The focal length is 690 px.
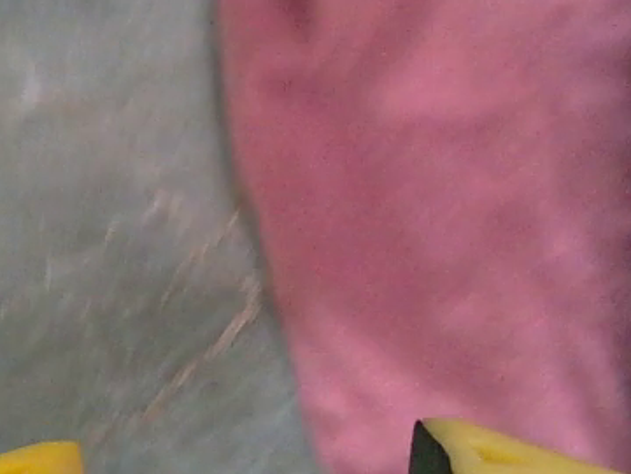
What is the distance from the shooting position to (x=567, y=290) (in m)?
0.182

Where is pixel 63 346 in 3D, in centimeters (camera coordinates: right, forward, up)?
(-5.6, 15.0, -2.5)

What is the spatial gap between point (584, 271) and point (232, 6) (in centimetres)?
11.1

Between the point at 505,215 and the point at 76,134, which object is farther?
the point at 505,215

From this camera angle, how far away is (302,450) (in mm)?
168

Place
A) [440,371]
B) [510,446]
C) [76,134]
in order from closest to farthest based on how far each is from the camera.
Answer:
1. [510,446]
2. [76,134]
3. [440,371]

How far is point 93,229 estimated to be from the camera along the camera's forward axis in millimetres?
152

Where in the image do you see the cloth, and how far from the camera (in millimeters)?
[474,130], 174 millimeters

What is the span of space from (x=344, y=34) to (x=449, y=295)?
0.068 m

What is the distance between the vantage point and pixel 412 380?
0.564ft

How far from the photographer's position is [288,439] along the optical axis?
0.546ft

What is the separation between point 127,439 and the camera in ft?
0.509

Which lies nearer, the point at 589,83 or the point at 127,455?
the point at 127,455

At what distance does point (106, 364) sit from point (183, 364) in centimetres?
1.8

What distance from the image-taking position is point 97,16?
15.0cm

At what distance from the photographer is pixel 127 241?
0.154m

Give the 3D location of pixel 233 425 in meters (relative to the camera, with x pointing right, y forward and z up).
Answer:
(-0.019, 0.162, -0.044)
